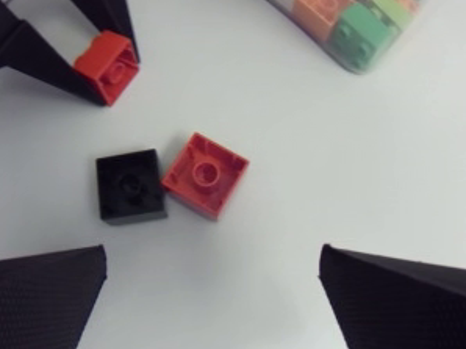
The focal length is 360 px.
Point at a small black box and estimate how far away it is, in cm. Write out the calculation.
Location: (129, 180)
Opposite edges: (124, 155), (134, 222)
Size in the image = sqrt((134 - 124)**2 + (222 - 155)**2) = 68 px
Actual size ~ 3.4 cm
Depth = focal length * actual size / size in the image = 360 * 3.4 / 68 = 18.0 cm
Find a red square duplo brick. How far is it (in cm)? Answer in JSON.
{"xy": [202, 179], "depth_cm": 17.8}
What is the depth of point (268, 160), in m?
0.197
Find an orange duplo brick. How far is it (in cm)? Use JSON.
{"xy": [322, 0], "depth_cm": 19.3}
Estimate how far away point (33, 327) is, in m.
0.063
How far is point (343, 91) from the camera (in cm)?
21.4
